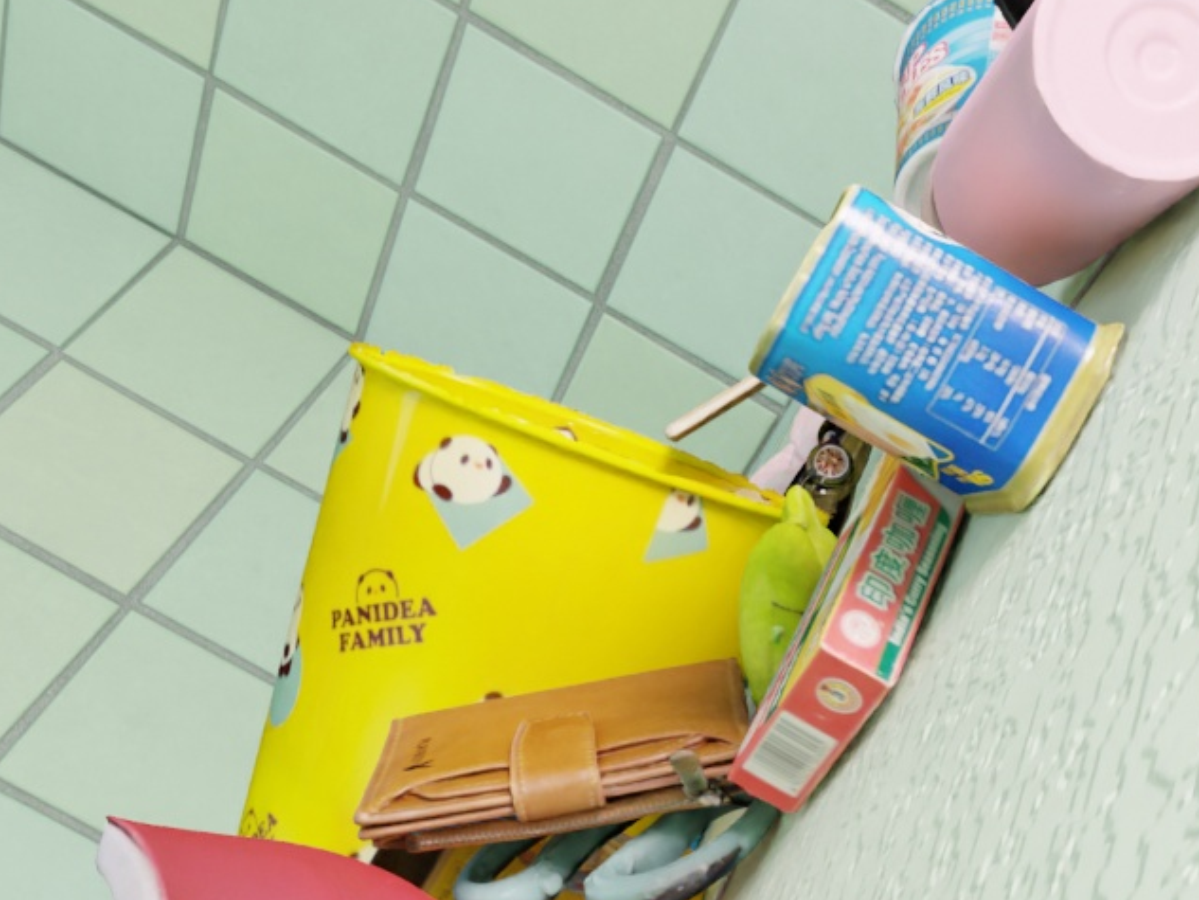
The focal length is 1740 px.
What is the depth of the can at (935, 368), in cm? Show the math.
Edge pixels: (793, 278), (1080, 432)
Physical size ≈ 9.2 cm
Size in pixels = √((1080 - 793)² + (432 - 278)²) = 326 px
Depth = focal length × physical size / size in pixels = 1740 × 9.2 / 326 = 49.1 cm
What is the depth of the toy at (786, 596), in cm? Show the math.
Edge pixels: (827, 512), (746, 692)
Physical size ≈ 7.2 cm
Size in pixels = √((827 - 746)² + (692 - 512)²) = 197 px
Depth = focal length × physical size / size in pixels = 1740 × 7.2 / 197 = 63.6 cm
